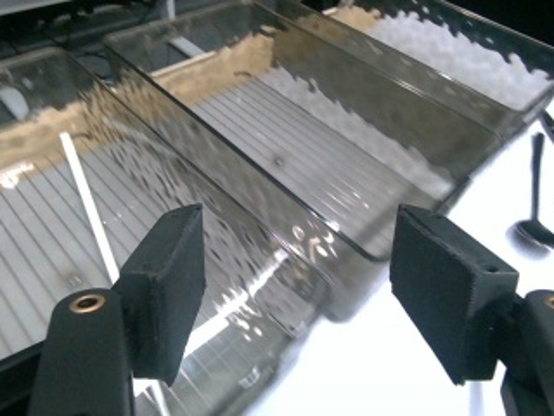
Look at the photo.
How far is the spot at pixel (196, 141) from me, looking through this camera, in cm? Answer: The depth is 24.2 cm.
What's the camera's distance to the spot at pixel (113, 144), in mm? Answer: That's 283 mm.
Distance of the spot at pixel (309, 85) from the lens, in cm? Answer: It's 35.6 cm away.
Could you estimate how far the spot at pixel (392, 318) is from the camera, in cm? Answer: I'd say 24.7 cm.
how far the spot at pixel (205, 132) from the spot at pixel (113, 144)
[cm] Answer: About 9.7 cm.
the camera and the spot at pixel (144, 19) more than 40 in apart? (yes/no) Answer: Yes
